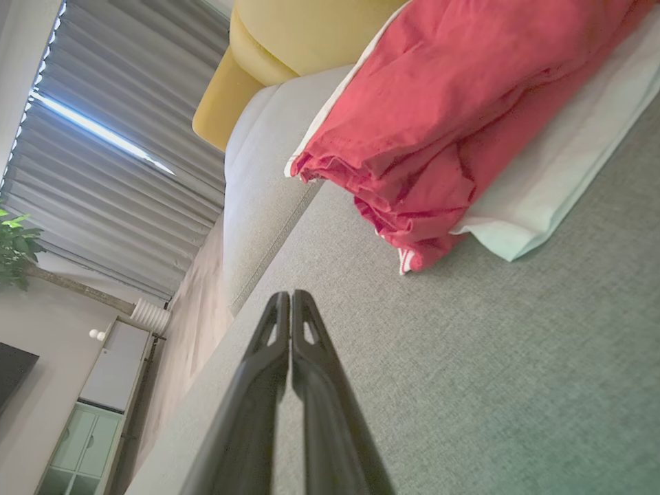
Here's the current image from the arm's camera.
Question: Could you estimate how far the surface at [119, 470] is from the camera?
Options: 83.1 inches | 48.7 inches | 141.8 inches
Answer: 83.1 inches

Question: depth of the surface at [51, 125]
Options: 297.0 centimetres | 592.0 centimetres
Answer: 297.0 centimetres

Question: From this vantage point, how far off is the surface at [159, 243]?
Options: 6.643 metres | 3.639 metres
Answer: 3.639 metres

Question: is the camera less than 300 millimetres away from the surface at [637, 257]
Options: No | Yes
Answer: Yes

